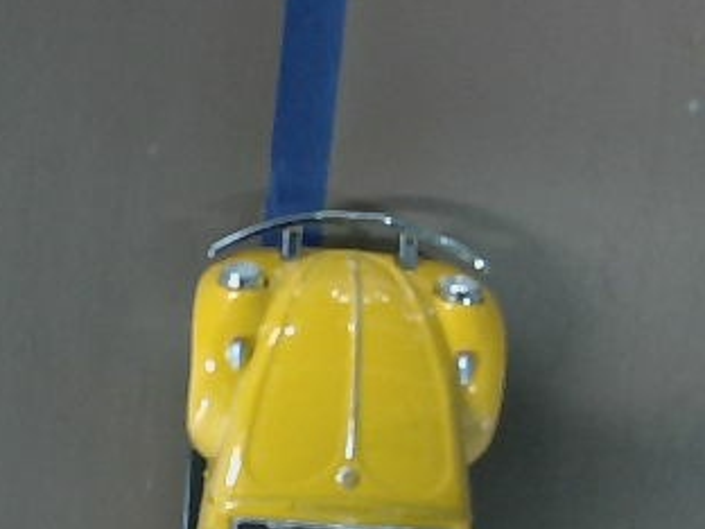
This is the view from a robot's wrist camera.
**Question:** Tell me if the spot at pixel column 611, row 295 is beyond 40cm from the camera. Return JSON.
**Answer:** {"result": false}

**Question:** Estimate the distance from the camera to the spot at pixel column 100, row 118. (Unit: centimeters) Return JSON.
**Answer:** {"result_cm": 17.1}

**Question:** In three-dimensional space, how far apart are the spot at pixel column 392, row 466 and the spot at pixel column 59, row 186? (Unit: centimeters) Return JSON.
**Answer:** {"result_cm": 7.2}

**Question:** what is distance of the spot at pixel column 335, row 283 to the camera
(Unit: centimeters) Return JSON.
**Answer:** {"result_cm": 15.5}

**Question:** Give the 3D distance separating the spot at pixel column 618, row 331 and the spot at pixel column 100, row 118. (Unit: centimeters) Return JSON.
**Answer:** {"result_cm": 9.6}

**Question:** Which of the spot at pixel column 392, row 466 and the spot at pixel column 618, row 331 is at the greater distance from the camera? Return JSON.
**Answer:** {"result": "spot at pixel column 618, row 331"}

